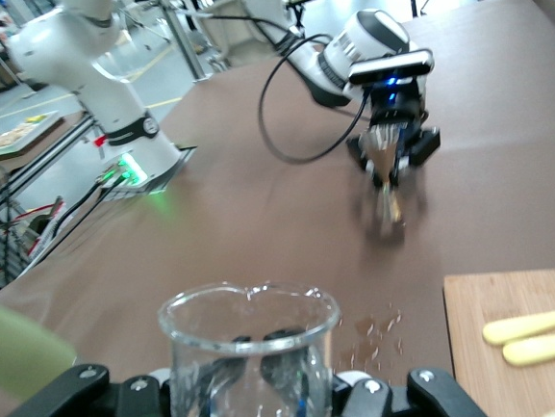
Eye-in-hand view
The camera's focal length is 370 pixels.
Operator: From this vantage point, how far off is the spot at (10, 169) (metres)?
Robot: about 1.544 m
Operator: depth from camera for the jigger
In metres, please.
Robot: about 0.483 m
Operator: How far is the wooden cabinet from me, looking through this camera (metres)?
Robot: not in frame
Operator: I want to know how far the spot at (25, 153) is from the spot at (377, 33). In metres, please.
Robot: about 1.627 m
